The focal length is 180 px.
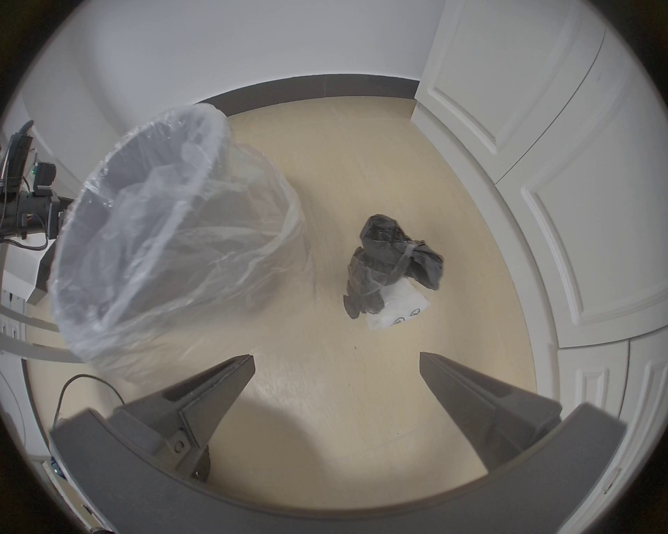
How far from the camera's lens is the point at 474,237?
0.36 metres

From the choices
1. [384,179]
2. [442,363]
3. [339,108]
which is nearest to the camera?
[442,363]

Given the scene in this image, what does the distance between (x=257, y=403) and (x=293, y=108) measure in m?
0.82

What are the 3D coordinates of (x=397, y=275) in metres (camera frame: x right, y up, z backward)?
(0.066, -0.008, -0.182)

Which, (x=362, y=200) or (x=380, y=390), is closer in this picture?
(x=380, y=390)

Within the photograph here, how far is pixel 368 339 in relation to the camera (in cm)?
28.4

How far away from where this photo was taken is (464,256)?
0.34 metres

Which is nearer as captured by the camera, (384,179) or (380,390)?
(380,390)

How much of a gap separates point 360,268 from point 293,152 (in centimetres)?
38.8

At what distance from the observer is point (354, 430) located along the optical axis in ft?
0.77

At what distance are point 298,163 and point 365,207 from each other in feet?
0.66

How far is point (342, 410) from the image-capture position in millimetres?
245

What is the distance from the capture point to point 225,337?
27.0cm

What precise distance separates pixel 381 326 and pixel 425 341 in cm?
10.5

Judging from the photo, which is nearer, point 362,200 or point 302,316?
point 302,316

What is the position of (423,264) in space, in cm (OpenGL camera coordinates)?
(8.2, 0.2, -15.6)

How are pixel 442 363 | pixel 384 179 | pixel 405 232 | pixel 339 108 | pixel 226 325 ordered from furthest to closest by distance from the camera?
pixel 339 108 > pixel 384 179 > pixel 405 232 > pixel 226 325 > pixel 442 363

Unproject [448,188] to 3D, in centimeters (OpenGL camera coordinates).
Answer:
(30.3, 21.0, -40.6)

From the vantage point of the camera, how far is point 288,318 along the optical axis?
0.944 ft

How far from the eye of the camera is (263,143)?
0.42 meters

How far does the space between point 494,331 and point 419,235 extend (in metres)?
0.27

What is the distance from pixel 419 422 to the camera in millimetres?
239

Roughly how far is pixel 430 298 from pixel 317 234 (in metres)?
0.25
